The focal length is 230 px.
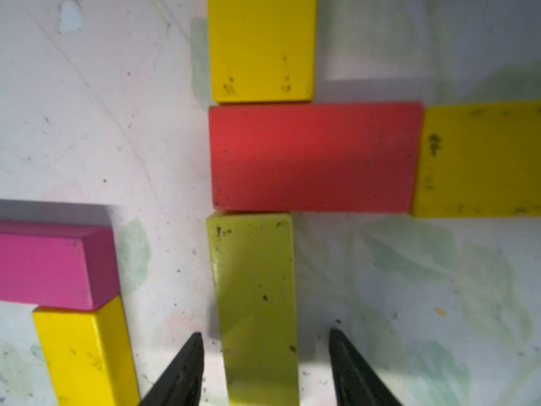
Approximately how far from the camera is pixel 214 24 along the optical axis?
0.064 meters

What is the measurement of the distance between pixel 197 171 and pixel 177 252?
3.3 cm

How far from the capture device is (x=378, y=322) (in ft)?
0.306

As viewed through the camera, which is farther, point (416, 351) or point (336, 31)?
point (416, 351)

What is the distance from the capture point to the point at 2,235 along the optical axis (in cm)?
8.1

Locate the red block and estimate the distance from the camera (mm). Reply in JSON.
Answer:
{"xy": [311, 156], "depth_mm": 68}

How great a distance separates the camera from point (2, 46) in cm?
8.2

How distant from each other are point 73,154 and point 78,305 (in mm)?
56

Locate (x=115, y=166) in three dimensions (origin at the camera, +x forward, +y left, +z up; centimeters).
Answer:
(8.8, 6.2, 1.3)

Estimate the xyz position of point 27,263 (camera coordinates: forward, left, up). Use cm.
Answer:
(8.2, 9.4, -2.2)

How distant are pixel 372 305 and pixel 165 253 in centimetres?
8.6

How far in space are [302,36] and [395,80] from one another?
3.5cm

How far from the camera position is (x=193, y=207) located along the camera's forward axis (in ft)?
0.292

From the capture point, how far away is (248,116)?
6.7 cm

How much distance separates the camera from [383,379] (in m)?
0.098

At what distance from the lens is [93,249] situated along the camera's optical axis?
0.084 meters
